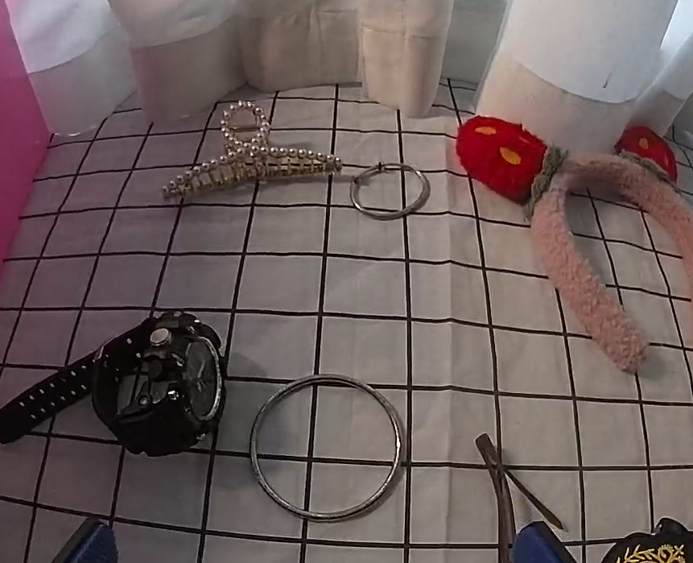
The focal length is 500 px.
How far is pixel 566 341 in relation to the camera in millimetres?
270

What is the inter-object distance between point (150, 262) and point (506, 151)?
0.779 feet

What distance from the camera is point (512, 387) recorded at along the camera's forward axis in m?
0.253

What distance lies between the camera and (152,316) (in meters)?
0.267

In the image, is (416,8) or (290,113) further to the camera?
(290,113)

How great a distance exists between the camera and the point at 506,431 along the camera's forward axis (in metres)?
0.238

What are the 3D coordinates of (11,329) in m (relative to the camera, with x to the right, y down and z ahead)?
(-0.209, 0.021, 0.259)

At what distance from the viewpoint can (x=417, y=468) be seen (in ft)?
0.739

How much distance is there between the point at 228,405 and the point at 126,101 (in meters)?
0.303

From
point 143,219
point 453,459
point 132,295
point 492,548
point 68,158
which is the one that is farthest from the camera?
point 68,158

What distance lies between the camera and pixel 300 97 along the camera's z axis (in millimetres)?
383

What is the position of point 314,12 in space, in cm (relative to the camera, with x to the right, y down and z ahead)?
(-2.0, -20.6, 33.5)

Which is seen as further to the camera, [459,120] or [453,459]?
[459,120]

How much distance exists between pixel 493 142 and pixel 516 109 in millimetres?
43

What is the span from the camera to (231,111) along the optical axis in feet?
1.016

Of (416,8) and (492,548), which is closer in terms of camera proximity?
(492,548)

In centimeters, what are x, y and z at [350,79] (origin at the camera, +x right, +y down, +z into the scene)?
(0.5, -17.0, 38.9)

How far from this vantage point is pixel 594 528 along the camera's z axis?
8.25 inches

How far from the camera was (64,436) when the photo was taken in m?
0.224

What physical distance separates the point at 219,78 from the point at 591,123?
0.282 metres

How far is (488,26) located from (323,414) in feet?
1.101

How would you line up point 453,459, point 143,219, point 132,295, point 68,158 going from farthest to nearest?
1. point 68,158
2. point 143,219
3. point 132,295
4. point 453,459

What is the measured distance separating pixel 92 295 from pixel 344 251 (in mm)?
156
